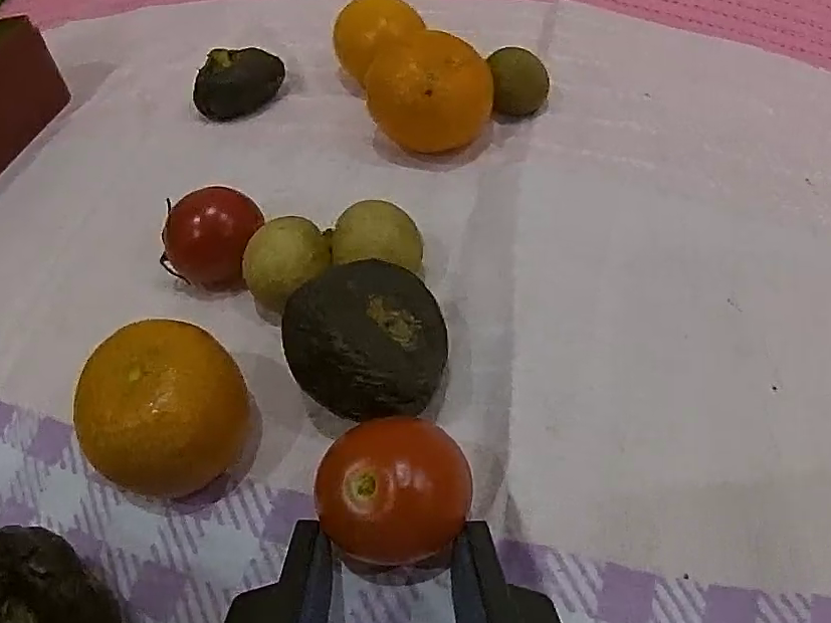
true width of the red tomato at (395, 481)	2.9 centimetres.
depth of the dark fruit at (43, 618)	10.6 centimetres.
